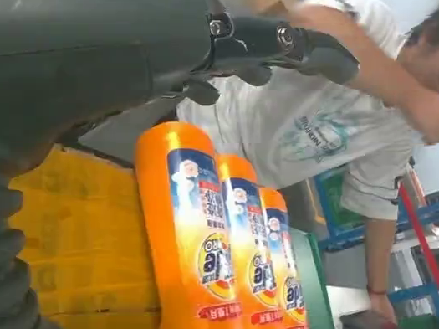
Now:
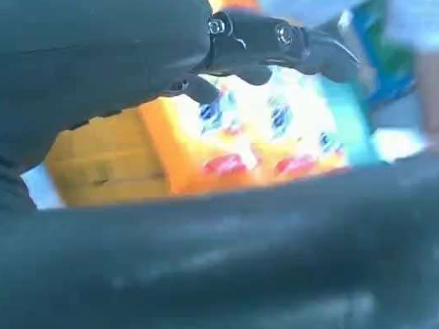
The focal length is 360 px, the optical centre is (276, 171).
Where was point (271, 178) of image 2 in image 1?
[247, 327]
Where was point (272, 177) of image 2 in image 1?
[248, 327]
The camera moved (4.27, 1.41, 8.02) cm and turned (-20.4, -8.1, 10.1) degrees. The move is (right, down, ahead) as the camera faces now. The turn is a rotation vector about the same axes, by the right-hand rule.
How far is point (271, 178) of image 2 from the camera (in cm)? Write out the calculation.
Match in image 1: (247, 327)
Lens distortion: small
Without the rotation = (247, 327) rotated by (20.4, 8.1, -10.1) degrees = (313, 189)
Shift in x = 313 − 271 = 42 px
Pixels from centre = 313 − 276 = 37 px
Depth = (focal length × move right − pixels from centre × move ahead) / shift = (360 × 4.27 − 37 × 8.02) / 42 = (1537.2 − 296.74) / 42 = 1240.46 / 42 = 29.5 cm
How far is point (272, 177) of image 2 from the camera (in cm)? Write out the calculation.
Match in image 1: (248, 327)
Lens distortion: small
Without the rotation = (248, 327) rotated by (20.4, 8.1, -10.1) degrees = (314, 189)
Shift in x = 314 − 272 = 42 px
Pixels from centre = 314 − 276 = 38 px
Depth = (focal length × move right − pixels from centre × move ahead) / shift = (360 × 4.27 − 38 × 8.02) / 42 = (1537.2 − 304.76) / 42 = 1232.44 / 42 = 29.3 cm
